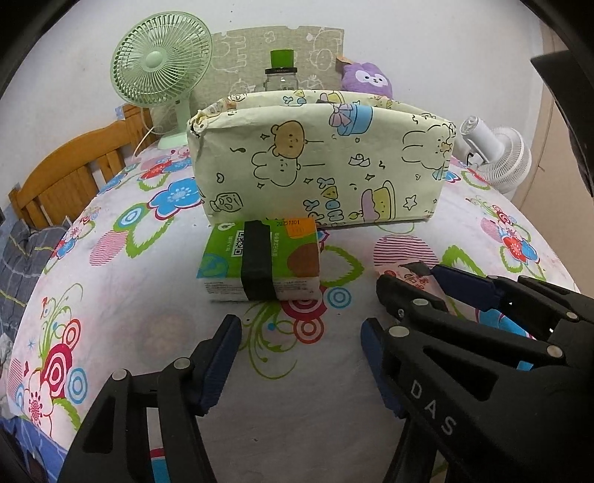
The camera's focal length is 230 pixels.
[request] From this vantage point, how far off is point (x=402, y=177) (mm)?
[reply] It's roughly 153 millimeters from the lens.
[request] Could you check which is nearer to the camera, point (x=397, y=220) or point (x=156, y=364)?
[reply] That's point (x=156, y=364).
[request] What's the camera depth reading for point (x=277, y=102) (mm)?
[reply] I'd estimate 218 millimeters.
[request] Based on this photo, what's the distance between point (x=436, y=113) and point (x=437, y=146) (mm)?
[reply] 710 millimeters
